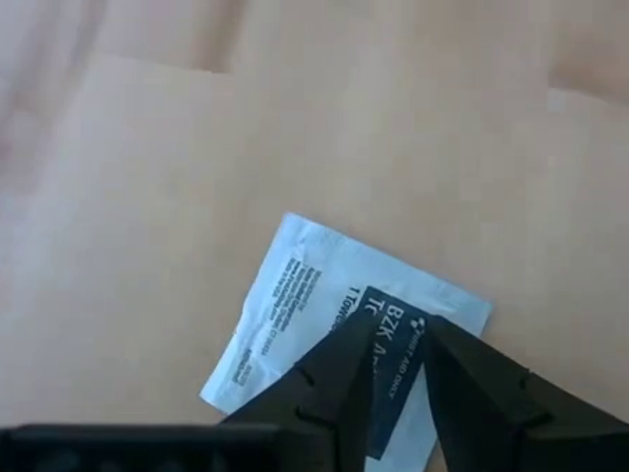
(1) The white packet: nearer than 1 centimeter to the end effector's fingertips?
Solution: No.
